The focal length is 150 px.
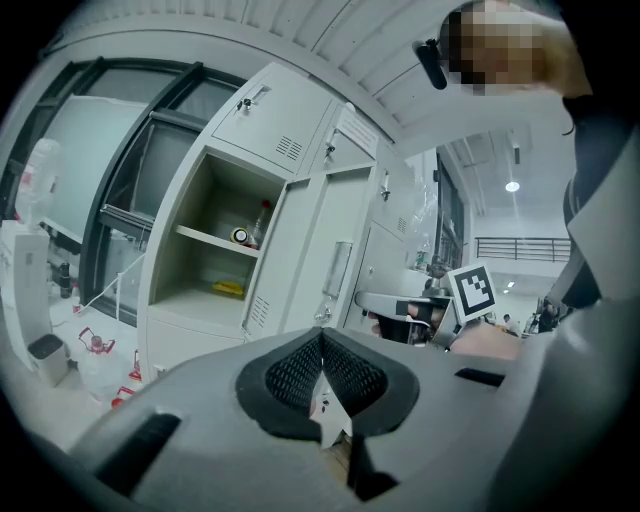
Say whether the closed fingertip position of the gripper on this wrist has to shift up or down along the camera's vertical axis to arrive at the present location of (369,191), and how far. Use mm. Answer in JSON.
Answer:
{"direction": "up", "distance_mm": 155}

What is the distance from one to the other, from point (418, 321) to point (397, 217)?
60.4 centimetres

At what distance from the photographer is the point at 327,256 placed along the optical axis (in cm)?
25.6

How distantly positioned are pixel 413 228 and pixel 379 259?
0.353 meters

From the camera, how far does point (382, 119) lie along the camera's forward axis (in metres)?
1.189

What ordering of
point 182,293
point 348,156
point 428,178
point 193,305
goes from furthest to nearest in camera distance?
point 428,178, point 348,156, point 182,293, point 193,305

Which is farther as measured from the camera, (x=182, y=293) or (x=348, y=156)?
(x=348, y=156)

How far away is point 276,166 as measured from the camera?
37.7cm

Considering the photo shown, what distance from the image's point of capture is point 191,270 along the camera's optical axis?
1.901 feet

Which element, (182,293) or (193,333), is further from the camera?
(182,293)

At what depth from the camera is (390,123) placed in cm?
122.8

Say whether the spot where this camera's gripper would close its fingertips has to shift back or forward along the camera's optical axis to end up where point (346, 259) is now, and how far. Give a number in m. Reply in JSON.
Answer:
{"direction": "forward", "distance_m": 0.119}

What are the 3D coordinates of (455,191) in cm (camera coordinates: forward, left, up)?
(364.1, -429.5, 196.5)

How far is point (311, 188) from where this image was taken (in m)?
0.325

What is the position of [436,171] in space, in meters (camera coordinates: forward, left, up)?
(1.966, -1.938, 1.365)

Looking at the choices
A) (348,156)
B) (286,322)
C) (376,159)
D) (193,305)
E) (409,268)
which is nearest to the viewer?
(286,322)

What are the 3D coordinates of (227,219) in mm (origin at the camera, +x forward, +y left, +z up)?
(631, 432, 157)

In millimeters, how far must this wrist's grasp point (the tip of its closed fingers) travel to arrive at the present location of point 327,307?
120

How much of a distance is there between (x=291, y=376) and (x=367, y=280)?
0.536 metres

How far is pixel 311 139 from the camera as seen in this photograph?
16.69 inches

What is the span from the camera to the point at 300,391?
0.220 feet

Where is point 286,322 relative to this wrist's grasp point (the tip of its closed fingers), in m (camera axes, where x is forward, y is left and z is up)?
(0.162, 0.073, -0.081)

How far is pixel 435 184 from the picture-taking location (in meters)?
1.994

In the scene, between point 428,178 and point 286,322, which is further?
point 428,178

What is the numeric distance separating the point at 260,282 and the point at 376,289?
451 millimetres

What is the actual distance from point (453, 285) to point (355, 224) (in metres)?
0.161

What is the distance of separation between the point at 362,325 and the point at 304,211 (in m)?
0.486
